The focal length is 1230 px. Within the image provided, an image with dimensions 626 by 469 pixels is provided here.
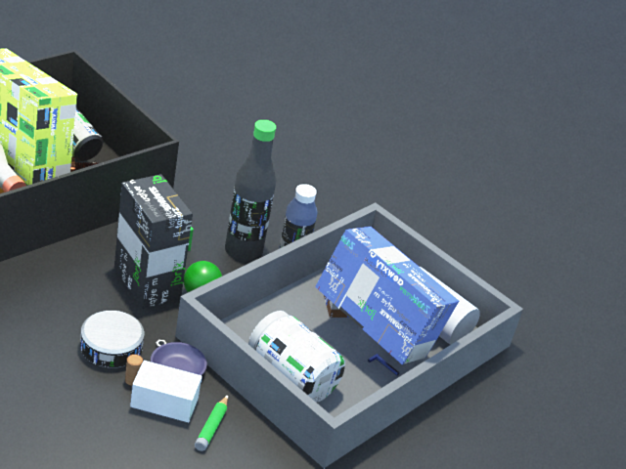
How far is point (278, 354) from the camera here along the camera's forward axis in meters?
1.65

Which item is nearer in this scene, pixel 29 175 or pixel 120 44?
pixel 29 175

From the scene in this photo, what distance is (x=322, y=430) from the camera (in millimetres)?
1567

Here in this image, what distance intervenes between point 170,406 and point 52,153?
461 mm

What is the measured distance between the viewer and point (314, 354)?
1637 mm

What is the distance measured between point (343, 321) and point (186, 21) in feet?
2.93

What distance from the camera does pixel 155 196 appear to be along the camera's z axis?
67.79 inches

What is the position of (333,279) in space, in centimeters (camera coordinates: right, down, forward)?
(2.8, 6.4, 173.7)

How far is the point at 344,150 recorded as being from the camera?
218.3 cm

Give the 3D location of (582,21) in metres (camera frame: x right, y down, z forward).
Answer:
(0.602, -0.478, 2.758)

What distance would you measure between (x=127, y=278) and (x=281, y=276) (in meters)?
0.23

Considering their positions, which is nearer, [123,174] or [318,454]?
[318,454]

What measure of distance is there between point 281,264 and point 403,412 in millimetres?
292

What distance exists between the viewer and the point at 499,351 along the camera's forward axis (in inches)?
71.85

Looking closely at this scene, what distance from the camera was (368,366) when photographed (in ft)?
5.75

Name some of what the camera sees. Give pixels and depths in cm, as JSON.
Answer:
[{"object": "jar", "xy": [298, 354], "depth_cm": 164.0}, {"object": "can", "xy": [111, 338], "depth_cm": 166.4}]

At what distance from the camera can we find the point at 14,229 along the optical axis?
1780 millimetres

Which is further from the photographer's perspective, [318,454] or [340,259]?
[340,259]
